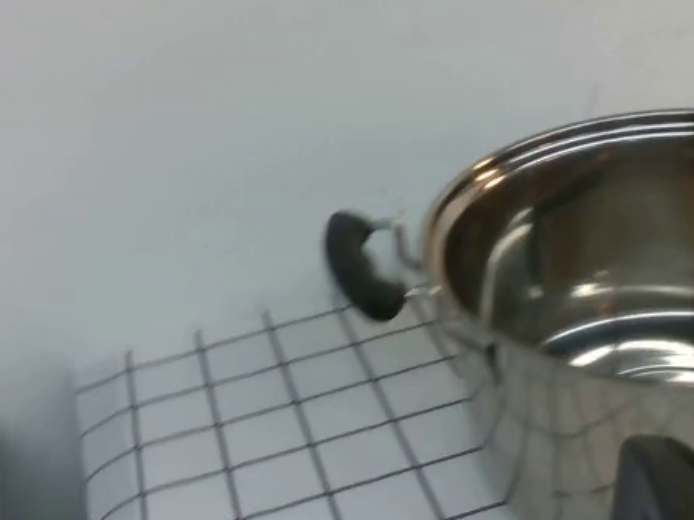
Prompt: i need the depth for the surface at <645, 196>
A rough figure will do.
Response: 53 centimeters

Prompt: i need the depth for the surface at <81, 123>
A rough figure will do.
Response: 56 centimeters

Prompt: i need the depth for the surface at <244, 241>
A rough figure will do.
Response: 63 centimeters

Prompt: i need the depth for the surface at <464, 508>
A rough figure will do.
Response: 47 centimeters

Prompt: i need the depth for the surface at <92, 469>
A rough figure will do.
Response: 55 centimeters

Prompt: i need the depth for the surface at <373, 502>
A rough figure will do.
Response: 49 centimeters

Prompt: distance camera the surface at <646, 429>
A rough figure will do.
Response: 35 centimeters

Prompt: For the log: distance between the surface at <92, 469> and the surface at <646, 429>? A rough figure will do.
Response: 34 centimeters

